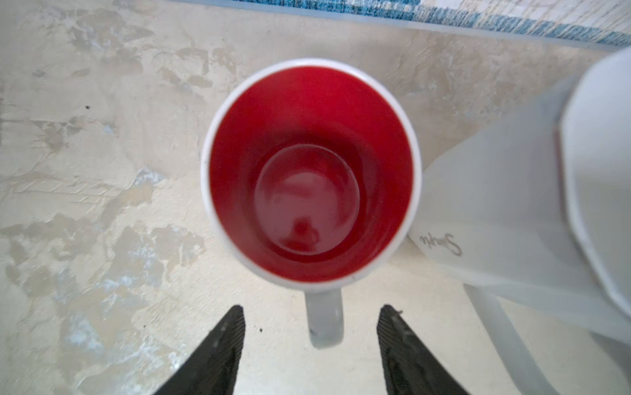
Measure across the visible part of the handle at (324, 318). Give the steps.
True span ≈ 1.5 cm
Edges: (307, 320), (343, 317)
Span in pixels = √((343 - 307)² + (320 - 317)²) = 36 px
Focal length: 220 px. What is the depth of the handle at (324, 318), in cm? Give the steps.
Distance = focal length × true span / span in pixels = 220 × 1.5 / 36 = 9.2 cm
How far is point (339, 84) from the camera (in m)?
0.097
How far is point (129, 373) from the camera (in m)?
0.140
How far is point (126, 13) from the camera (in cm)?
18.0
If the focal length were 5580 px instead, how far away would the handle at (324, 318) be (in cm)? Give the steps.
Distance = focal length × true span / span in pixels = 5580 × 1.5 / 36 = 232.5 cm
